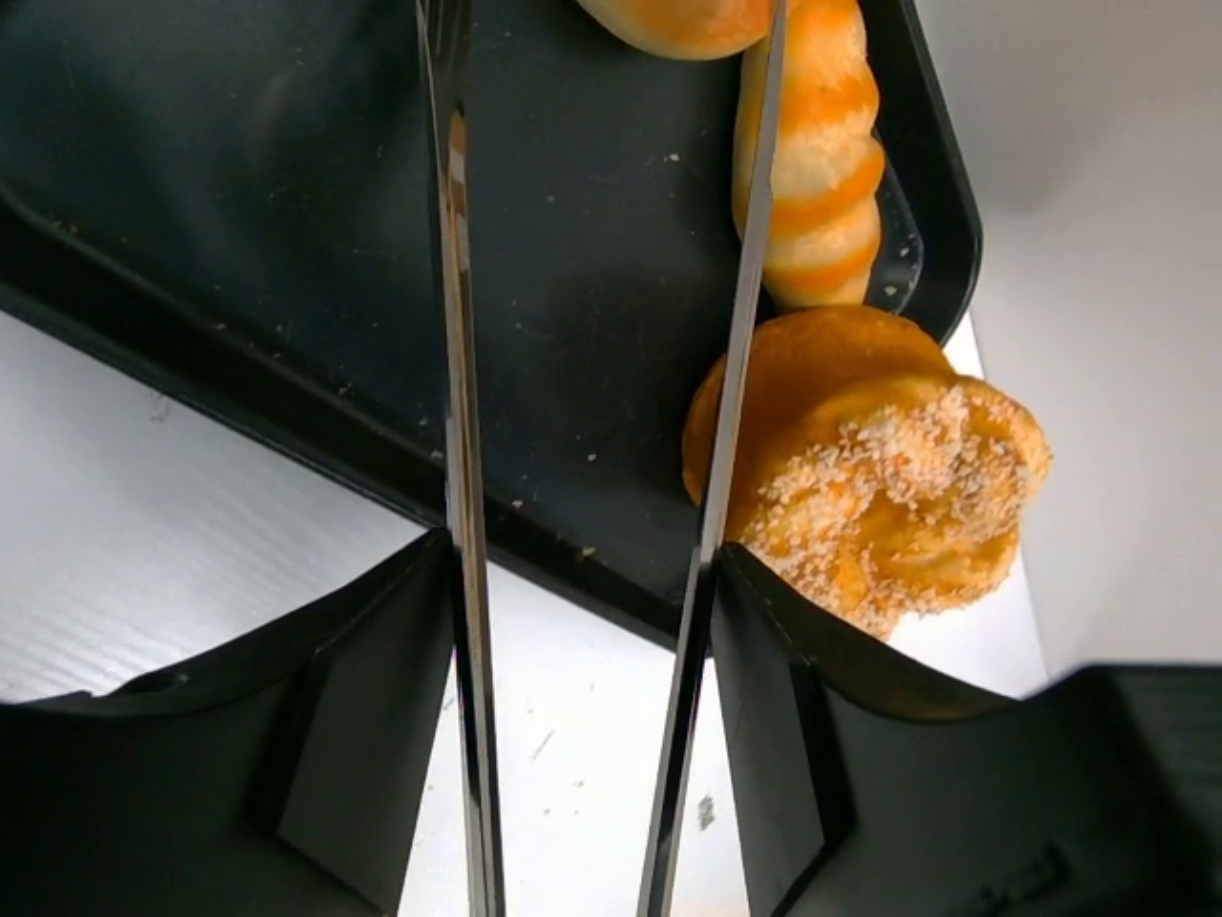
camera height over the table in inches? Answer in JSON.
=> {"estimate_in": 7.8}
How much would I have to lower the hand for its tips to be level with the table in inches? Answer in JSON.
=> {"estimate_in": 3.8}
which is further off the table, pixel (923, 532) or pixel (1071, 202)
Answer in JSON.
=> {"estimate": "pixel (923, 532)"}
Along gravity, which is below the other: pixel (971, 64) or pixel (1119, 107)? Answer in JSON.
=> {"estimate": "pixel (971, 64)"}
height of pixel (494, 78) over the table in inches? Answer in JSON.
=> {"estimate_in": 0.0}
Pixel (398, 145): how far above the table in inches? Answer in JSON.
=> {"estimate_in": 0.0}
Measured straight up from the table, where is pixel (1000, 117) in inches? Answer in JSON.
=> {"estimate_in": 1.4}
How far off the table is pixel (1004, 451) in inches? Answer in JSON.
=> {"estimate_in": 4.2}
